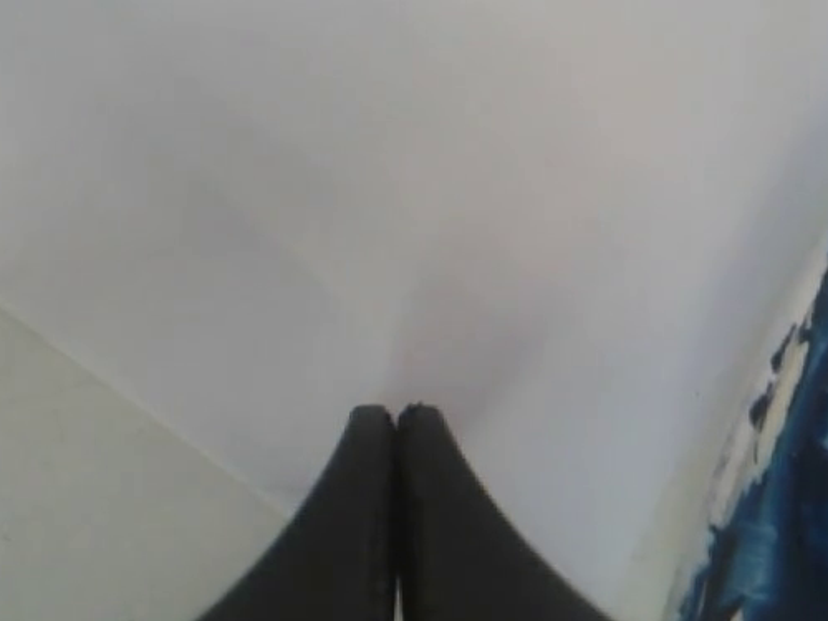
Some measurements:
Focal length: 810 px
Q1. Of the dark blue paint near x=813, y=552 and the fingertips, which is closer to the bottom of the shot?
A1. The dark blue paint near x=813, y=552 is nearer the bottom of the shot than the fingertips.

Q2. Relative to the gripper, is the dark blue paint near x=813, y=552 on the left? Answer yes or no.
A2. No.

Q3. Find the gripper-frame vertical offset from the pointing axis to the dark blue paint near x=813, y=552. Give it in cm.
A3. Roughly 3.6 centimeters down.

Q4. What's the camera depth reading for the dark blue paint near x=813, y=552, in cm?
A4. 15.6 centimeters or so.

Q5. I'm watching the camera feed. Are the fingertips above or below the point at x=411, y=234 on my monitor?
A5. In the picture, the fingertips are below the point at x=411, y=234.

